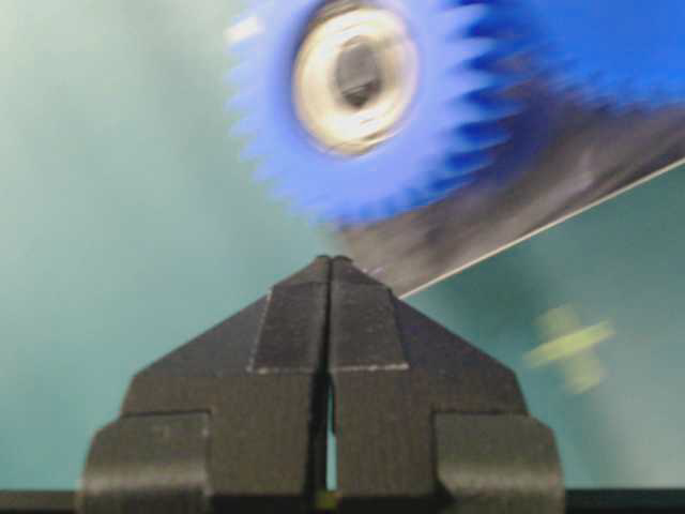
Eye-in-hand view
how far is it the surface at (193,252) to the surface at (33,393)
0.111m
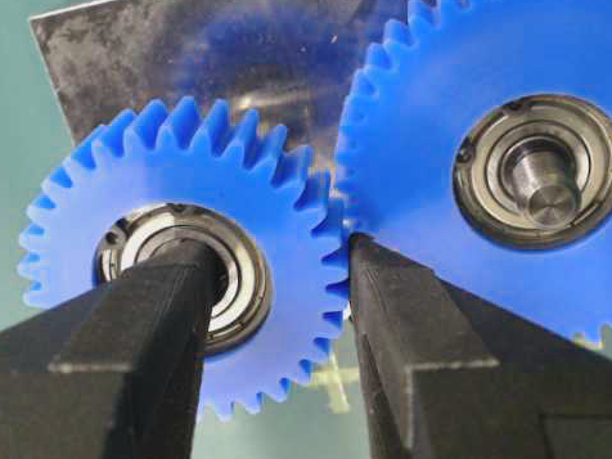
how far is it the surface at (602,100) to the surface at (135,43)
0.115m
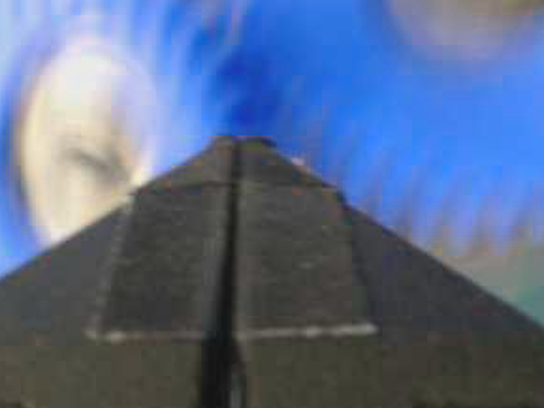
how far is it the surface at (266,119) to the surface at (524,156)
0.041m
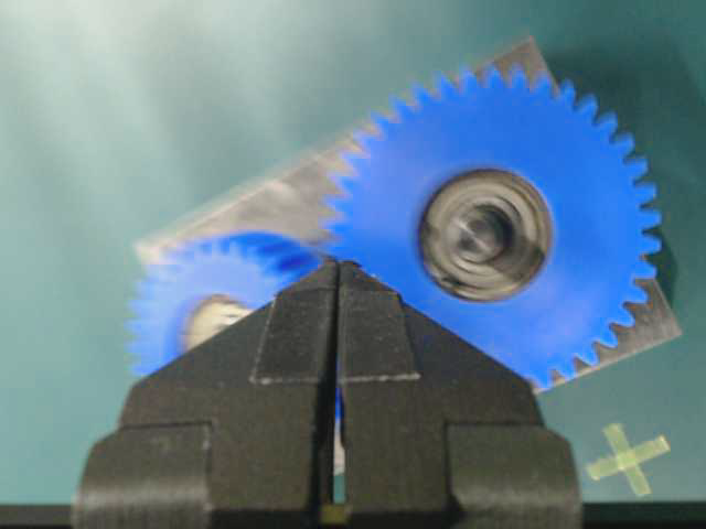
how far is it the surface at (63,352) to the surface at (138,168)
0.083m
